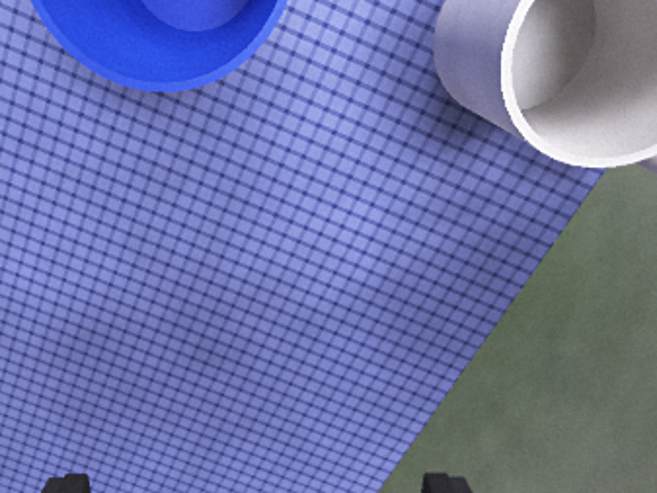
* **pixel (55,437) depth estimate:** 34 cm
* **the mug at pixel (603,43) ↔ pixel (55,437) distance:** 36 cm
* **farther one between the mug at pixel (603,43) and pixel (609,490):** pixel (609,490)
